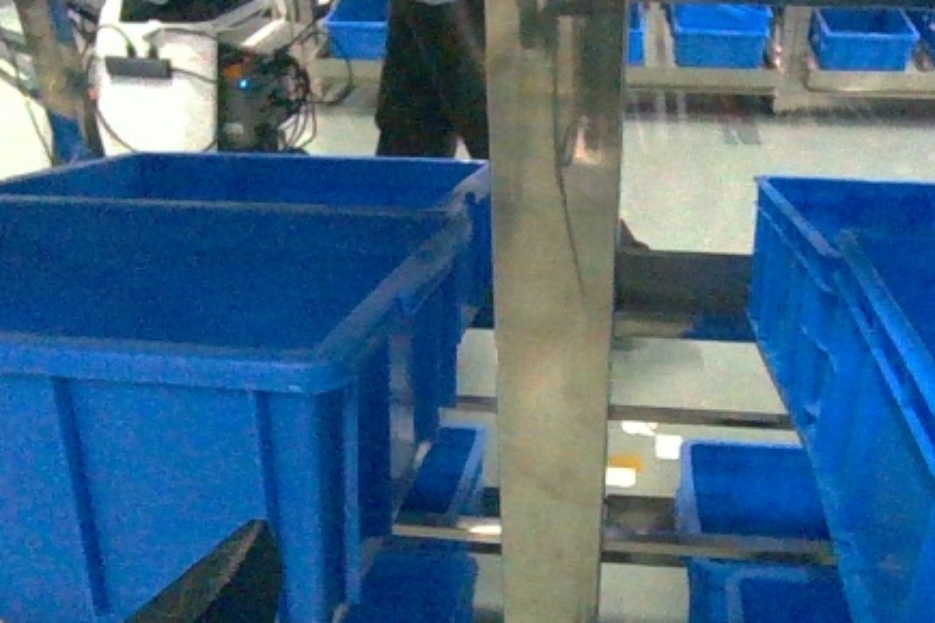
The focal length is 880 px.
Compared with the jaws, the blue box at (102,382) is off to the left.
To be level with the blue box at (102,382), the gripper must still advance 0.266 metres.
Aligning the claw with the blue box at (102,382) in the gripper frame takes 0.223 metres left and 0.156 metres down.
